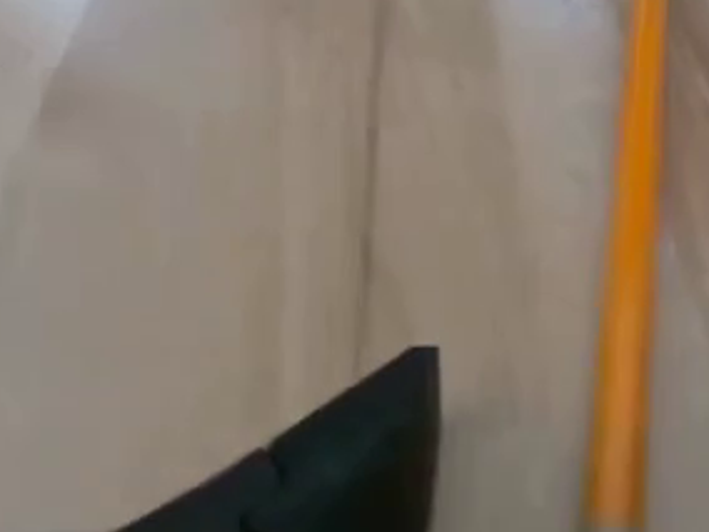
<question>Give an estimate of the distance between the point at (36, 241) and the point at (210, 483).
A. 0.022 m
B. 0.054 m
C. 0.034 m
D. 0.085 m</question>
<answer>D</answer>
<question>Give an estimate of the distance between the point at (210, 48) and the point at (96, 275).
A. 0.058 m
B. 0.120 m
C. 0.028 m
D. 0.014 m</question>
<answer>A</answer>
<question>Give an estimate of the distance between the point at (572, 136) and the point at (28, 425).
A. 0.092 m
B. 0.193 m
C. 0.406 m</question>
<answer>A</answer>
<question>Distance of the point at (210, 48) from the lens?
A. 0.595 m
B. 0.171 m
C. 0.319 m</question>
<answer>B</answer>
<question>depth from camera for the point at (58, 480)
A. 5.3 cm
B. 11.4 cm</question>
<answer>B</answer>
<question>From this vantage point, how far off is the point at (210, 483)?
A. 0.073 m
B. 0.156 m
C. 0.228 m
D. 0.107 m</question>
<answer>A</answer>
